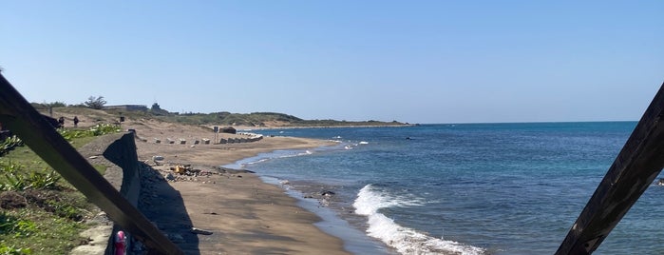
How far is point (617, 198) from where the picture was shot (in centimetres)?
157

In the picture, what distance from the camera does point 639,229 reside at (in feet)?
50.6

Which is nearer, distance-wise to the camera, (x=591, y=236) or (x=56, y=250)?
(x=591, y=236)

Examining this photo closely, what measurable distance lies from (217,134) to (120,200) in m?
62.6

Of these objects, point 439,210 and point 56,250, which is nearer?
point 56,250

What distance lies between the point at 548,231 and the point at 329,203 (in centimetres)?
720

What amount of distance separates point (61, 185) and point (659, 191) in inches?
878

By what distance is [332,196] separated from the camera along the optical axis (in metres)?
21.9

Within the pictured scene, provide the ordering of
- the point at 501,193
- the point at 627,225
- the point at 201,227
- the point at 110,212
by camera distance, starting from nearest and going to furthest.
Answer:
1. the point at 110,212
2. the point at 201,227
3. the point at 627,225
4. the point at 501,193

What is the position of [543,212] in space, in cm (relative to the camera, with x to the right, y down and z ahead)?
(631, 253, 1847)

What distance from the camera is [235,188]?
21594 mm

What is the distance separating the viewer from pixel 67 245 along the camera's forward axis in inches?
217

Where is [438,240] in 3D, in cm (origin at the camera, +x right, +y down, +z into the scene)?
(238, 252, 1385)

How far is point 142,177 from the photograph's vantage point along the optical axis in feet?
61.6

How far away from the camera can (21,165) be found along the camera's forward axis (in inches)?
389

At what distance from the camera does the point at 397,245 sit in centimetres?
1319

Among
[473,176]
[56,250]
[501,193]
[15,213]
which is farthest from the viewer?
[473,176]

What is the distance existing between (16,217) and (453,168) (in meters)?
31.0

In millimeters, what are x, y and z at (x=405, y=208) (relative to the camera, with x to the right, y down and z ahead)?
(2215, 2459, 18766)

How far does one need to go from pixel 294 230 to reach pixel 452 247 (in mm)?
3603

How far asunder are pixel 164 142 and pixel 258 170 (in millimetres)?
19254

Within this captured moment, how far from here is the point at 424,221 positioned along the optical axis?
16.5 meters

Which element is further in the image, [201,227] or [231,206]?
[231,206]
